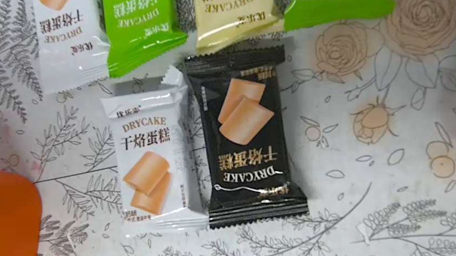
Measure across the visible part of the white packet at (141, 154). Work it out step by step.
Physical size ≈ 4.3 cm
Edge pixels: (116, 158), (187, 147)
Apparent size = √((187 - 116)² + (158 - 147)²) = 72 px
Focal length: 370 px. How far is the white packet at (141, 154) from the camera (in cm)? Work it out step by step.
Distance = focal length · physical size / apparent size = 370 · 4.3 / 72 = 22.1 cm
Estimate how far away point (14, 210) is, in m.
0.225
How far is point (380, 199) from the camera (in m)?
0.187
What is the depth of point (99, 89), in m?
0.236
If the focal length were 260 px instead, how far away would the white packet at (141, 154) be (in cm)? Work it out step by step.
Distance = focal length · physical size / apparent size = 260 · 4.3 / 72 = 15.5 cm
